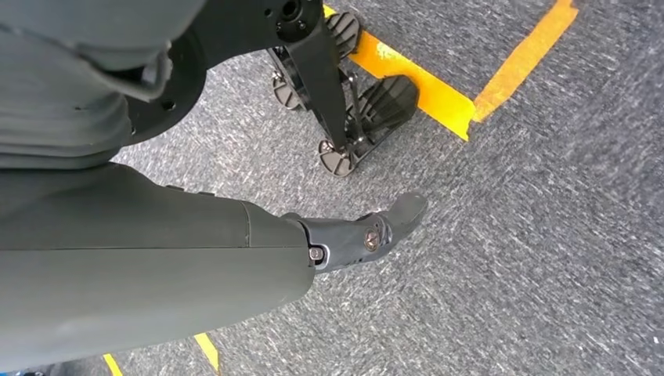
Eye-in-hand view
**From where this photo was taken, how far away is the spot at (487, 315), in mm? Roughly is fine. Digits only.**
542

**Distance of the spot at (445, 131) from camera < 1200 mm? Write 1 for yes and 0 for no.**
1

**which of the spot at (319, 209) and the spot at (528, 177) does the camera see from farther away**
spot at (319, 209)

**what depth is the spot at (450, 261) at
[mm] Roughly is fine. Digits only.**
569

